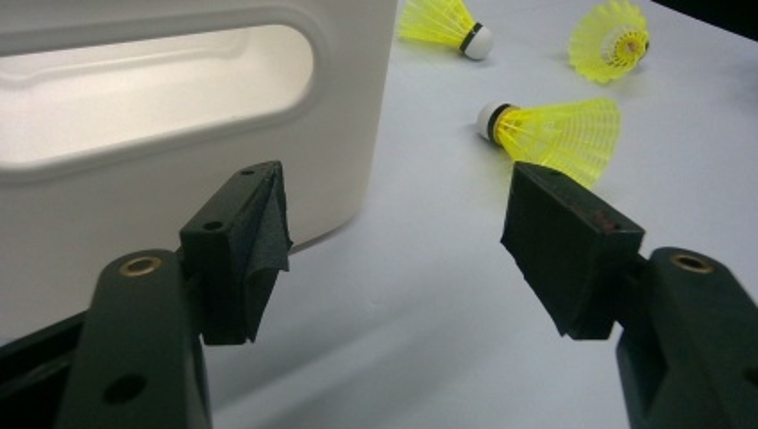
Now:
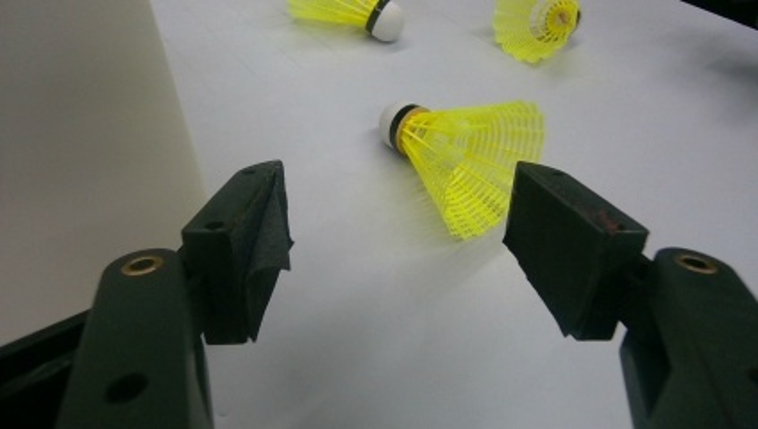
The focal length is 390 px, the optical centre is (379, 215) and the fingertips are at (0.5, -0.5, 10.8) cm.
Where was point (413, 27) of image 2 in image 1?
[499, 50]
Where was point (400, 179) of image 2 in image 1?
[494, 162]
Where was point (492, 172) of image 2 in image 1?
[570, 161]
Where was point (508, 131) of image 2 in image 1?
[588, 126]
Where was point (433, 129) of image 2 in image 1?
[524, 124]
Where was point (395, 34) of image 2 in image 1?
[484, 54]
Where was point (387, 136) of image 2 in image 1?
[484, 129]
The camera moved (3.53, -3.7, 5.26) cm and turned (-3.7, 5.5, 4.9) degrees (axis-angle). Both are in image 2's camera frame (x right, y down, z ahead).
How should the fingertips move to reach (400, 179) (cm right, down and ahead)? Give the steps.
In image 1: (494, 162)
Lens distortion: small
With the camera's turn undone = (494, 162) rotated by (3.7, -5.5, -4.9) degrees = (450, 130)
Disparity in x = 450 − 400 = 50 px
Pixels from centre = 450 − 379 = 71 px
Depth = (focal length × move right − pixels from centre × move ahead) / disparity = (390 × 3.53 − 71 × 5.26) / 50 = (1376.7 − 373.46) / 50 = 1003.24 / 50 = 20.1 cm
Right of the camera = (x − centre x) × depth / focal length = (400 − 379) × 20.1 / 390 = 1.1 cm
Down from the camera = (y − centre y) × depth / focal length = (179 − 215) × 20.1 / 390 = -1.9 cm
Offset = (right, down, depth) − fingertips = (1.1, -1.9, 20.1) − (0.5, -0.5, 10.8) = (0.6, -1.4, 9.3) cm
Between the fingers? no
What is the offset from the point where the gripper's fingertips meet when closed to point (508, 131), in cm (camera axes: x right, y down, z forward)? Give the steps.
In image 1: (588, 126)
Lens distortion: small
With the camera's turn undone = (588, 126) rotated by (3.7, -5.5, -4.9) degrees = (536, 88)
Disparity in y = 88 − 131 = -43 px
Pixels from centre = 88 − 215 = -127 px
Depth = (focal length × move down − pixels from centre × move ahead) / disparity = (390 × (-3.7) − (-127) × 5.26) / (-43) = (-1443 − (-668.02)) / (-43) = -774.98 / (-43) = 18.0 cm
Right of the camera = (x − centre x) × depth / focal length = (508 − 379) × 18.0 / 390 = 6.0 cm
Down from the camera = (y − centre y) × depth / focal length = (131 − 215) × 18.0 / 390 = -3.9 cm
Offset = (right, down, depth) − fingertips = (6.0, -3.9, 18.0) − (0.5, -0.5, 10.8) = (5.5, -3.4, 7.2) cm
Between the fingers? no
